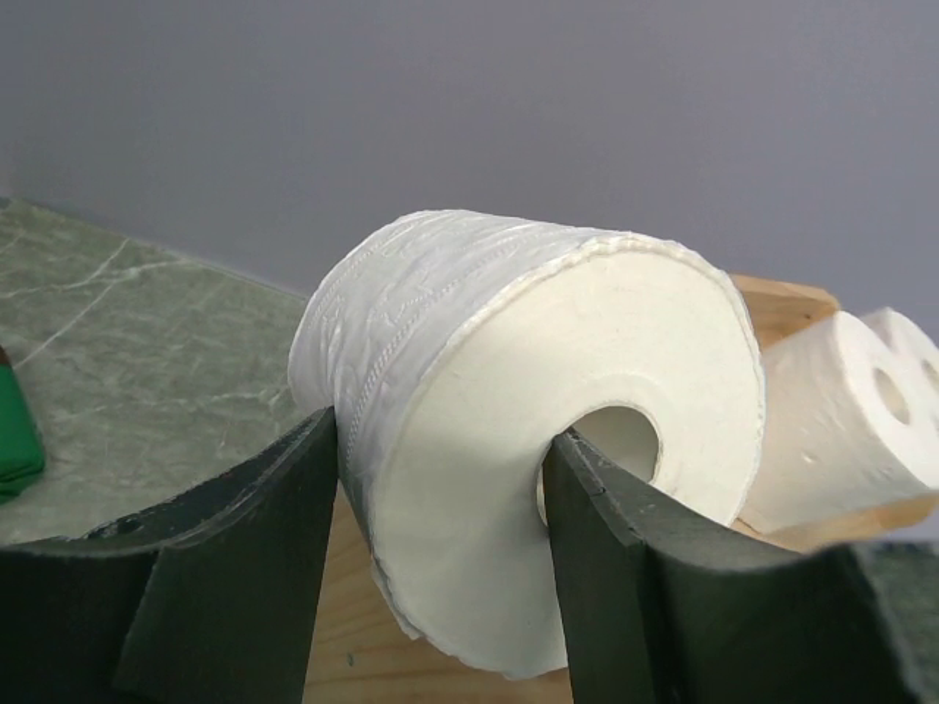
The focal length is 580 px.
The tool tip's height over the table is 52 cm.
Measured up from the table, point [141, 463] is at 0 cm.
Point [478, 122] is 36 cm above the table.
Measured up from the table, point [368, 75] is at 34 cm.
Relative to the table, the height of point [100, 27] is 26 cm.
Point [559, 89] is 42 cm above the table.
